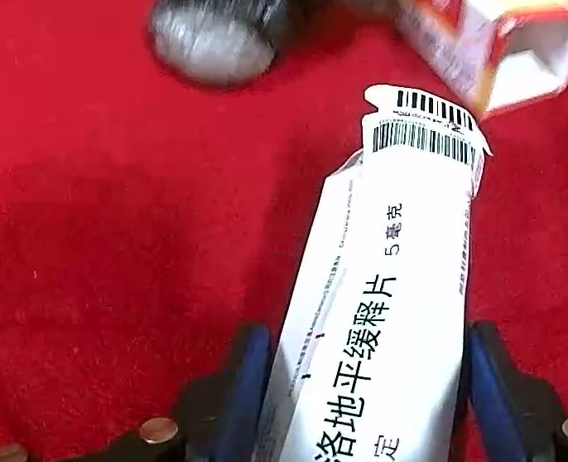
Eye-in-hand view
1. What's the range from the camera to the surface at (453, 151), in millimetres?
That's 126 millimetres.
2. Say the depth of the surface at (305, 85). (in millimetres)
Depth: 210 millimetres.
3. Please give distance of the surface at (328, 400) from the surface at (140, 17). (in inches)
My estimate is 8.4 inches.
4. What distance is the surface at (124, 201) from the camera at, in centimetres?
Depth: 17.8 centimetres.
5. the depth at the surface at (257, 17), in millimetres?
Estimated at 193 millimetres.
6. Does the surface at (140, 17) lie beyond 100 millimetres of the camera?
yes
